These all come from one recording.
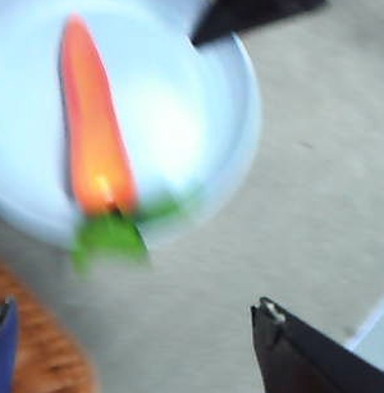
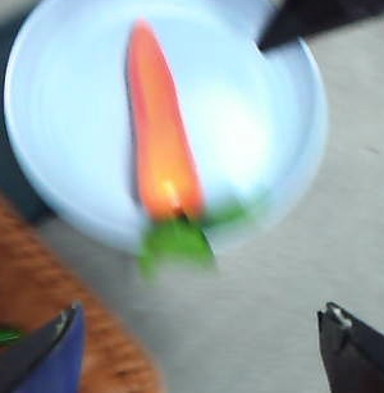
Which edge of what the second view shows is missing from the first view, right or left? Left
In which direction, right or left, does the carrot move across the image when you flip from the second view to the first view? Left
